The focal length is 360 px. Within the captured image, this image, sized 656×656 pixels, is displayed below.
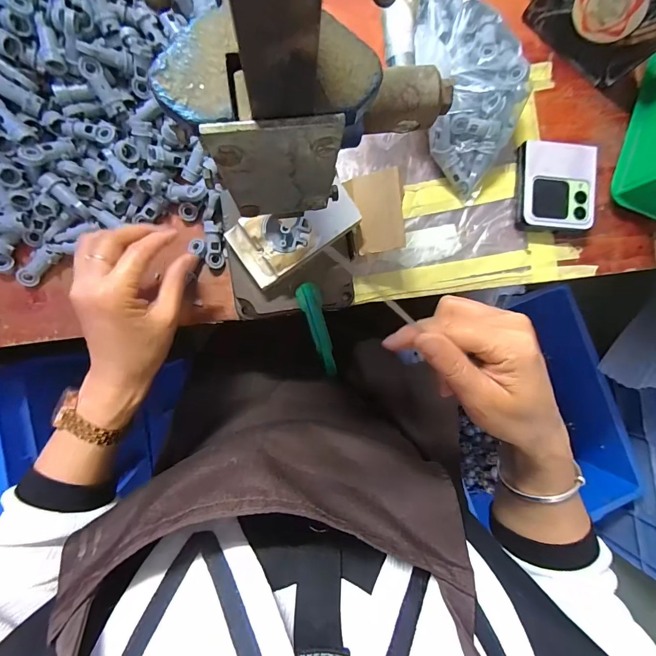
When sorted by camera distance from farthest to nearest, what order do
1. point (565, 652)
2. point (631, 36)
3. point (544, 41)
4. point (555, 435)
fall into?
point (544, 41), point (631, 36), point (555, 435), point (565, 652)

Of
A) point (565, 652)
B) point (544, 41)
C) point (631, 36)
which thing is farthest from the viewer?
point (544, 41)

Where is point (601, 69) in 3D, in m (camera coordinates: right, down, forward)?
(0.298, -0.281, 0.389)

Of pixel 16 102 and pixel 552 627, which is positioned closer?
pixel 552 627

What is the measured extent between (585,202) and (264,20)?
0.410 metres

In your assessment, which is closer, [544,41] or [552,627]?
[552,627]

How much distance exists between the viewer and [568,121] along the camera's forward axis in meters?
0.400

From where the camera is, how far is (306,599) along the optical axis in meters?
0.188

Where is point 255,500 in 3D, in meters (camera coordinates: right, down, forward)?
(-0.036, 0.085, 0.176)

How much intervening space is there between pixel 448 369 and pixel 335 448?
109mm

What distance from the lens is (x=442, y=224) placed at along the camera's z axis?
1.232 ft

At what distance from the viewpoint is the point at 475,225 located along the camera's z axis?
38.1cm

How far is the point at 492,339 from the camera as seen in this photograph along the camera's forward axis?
8.29 inches

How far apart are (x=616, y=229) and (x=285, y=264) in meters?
0.379

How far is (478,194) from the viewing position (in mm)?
373

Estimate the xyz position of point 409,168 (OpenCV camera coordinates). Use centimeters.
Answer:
(8.5, -16.8, 37.6)

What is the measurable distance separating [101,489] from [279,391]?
0.615ft

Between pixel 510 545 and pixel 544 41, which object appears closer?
pixel 510 545

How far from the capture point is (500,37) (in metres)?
0.343

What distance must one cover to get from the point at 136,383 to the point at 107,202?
0.580ft

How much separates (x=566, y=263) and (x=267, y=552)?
16.20 inches

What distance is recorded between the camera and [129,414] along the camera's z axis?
29.1 centimetres

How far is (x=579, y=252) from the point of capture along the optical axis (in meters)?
0.396
